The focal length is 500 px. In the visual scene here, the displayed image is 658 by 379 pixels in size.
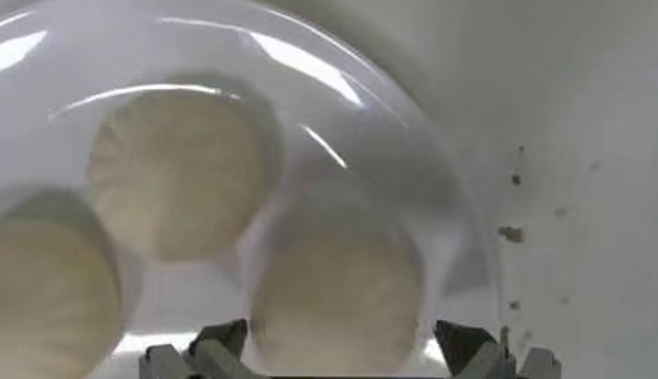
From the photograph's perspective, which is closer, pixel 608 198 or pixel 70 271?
pixel 70 271

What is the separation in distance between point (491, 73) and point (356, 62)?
79 millimetres

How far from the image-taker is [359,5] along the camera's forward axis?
26.5 centimetres

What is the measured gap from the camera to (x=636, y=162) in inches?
11.01

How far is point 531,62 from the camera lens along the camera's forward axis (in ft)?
0.902

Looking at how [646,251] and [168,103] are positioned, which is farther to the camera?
[646,251]

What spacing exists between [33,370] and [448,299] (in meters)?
0.201

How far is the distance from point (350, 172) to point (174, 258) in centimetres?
9.6

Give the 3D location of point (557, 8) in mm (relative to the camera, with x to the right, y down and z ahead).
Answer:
(126, -100, 279)

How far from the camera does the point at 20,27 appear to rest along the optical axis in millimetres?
223

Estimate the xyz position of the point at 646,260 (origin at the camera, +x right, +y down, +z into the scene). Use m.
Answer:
(0.179, 0.040, 0.278)

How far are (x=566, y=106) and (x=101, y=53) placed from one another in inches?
9.52

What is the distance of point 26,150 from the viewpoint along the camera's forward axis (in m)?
0.232

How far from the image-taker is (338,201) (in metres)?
0.250

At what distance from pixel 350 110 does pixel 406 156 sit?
0.036 m

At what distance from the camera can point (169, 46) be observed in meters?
0.236

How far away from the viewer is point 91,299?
224 mm

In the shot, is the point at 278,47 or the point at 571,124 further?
the point at 571,124

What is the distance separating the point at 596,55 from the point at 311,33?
16.3cm

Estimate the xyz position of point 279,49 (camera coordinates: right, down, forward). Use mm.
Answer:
(-24, -66, 238)

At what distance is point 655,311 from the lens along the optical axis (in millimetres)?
277
